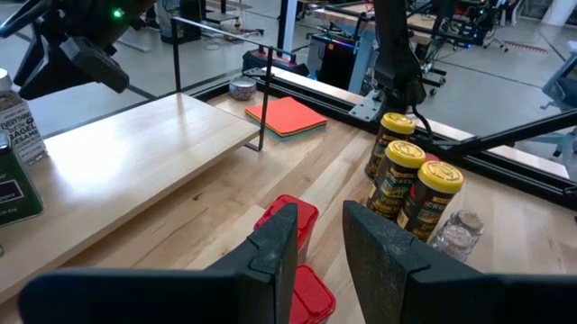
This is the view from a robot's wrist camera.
To crop this photo so the green-lidded jar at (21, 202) stays in but the lid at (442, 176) is cut off, which side should I trim from, right or left? Right.
To slide the lid horizontally in the image until it touches the green-lidded jar, which way does the lid move, right or left? Left.
